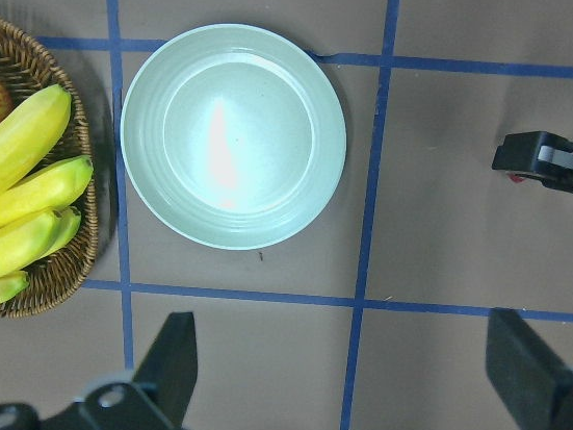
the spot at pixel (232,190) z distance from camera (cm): 45.8
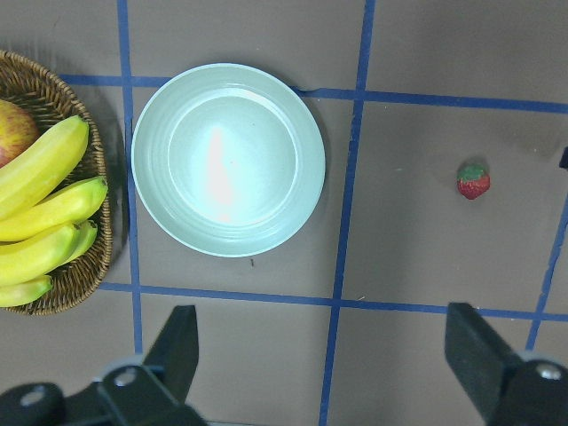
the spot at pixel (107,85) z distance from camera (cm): 42.7
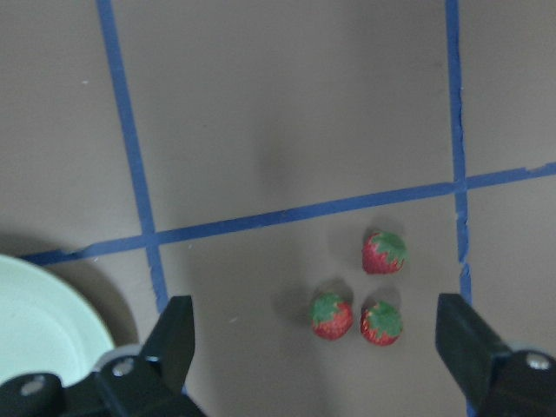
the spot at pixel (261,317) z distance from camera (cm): 31.7
